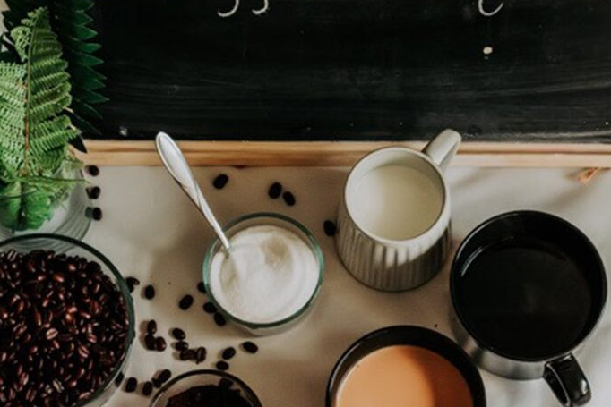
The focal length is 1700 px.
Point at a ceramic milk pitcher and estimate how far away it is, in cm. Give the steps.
Position in the image: (398, 215)
Endpoints: (372, 286), (445, 129)
Size in the image = √((445 - 372)² + (286 - 129)²) = 173 px
Physical size ≈ 10.8 cm
Depth = focal length · physical size / size in the image = 1700 · 10.8 / 173 = 106.1 cm
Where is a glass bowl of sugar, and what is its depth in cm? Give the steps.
Position in the image: (264, 273)
Endpoints: (239, 326), (290, 218)
Size in the image = √((290 - 239)² + (326 - 218)²) = 119 px
Physical size ≈ 7.5 cm
Depth = focal length · physical size / size in the image = 1700 · 7.5 / 119 = 107.1 cm
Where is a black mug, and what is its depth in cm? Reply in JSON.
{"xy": [453, 354], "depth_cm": 104.5}
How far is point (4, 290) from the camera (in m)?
1.04
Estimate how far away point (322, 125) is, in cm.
110.2
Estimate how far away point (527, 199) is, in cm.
111.8
